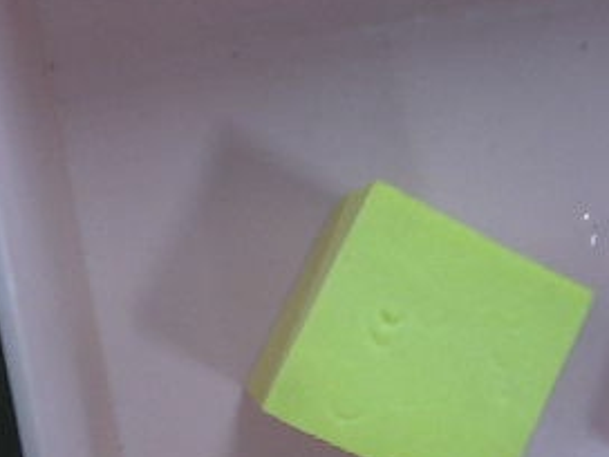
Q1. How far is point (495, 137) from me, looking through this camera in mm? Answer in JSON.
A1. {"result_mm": 321}

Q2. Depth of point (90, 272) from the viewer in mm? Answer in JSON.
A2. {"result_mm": 303}

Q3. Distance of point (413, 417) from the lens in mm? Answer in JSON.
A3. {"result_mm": 251}

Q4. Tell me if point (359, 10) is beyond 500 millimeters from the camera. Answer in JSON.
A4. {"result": false}

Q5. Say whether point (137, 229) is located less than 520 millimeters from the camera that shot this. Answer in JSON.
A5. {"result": true}

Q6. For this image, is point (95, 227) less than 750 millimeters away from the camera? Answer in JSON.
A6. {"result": true}

